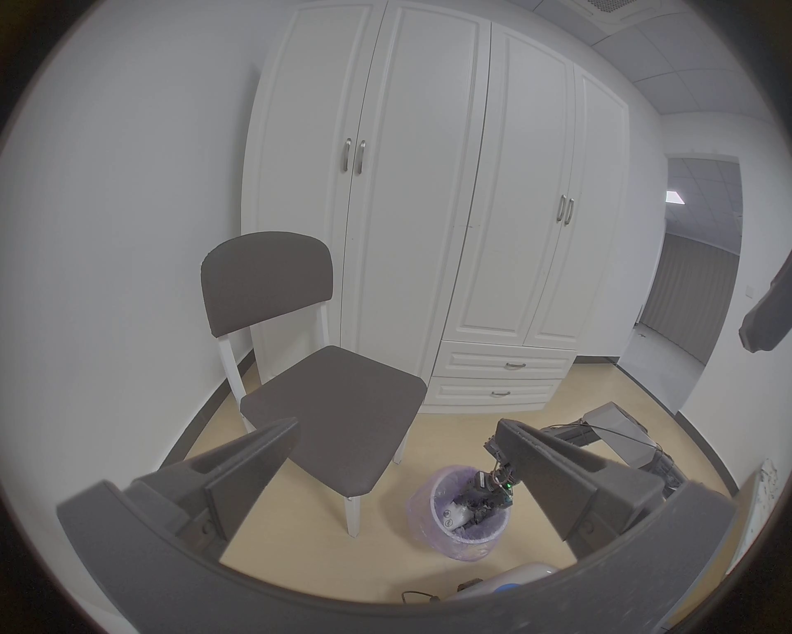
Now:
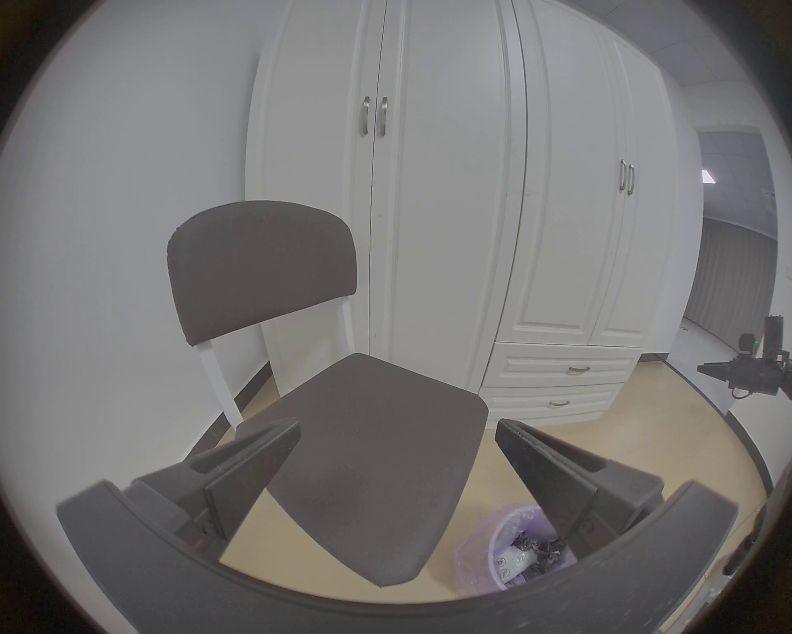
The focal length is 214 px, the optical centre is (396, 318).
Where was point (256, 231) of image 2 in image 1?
[264, 256]
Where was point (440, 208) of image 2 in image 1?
[400, 235]
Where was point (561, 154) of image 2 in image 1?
[504, 193]
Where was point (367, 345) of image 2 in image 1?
[338, 339]
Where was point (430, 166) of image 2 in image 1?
[395, 202]
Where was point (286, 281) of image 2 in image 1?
[283, 291]
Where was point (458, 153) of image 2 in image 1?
[418, 192]
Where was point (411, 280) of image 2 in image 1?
[375, 289]
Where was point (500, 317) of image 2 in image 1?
[445, 321]
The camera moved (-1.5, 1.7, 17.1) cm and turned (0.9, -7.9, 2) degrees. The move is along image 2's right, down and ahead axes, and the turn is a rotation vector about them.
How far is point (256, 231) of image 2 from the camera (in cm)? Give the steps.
Same point in image 1: (264, 256)
Lens distortion: too large to triangulate
Estimated depth ≈ 29.5 cm
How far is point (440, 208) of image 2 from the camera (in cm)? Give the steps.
Same point in image 1: (400, 235)
Lens distortion: too large to triangulate
Estimated depth ≈ 50.3 cm
